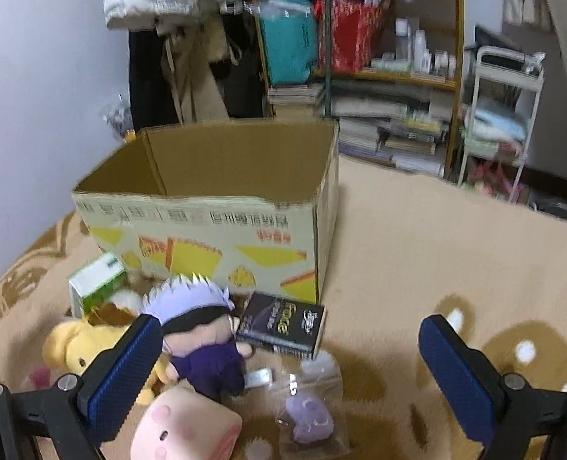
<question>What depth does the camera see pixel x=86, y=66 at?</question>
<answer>0.917 m</answer>
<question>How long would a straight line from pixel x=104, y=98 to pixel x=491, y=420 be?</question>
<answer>1.416 m</answer>
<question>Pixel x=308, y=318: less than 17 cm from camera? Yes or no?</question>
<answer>no</answer>
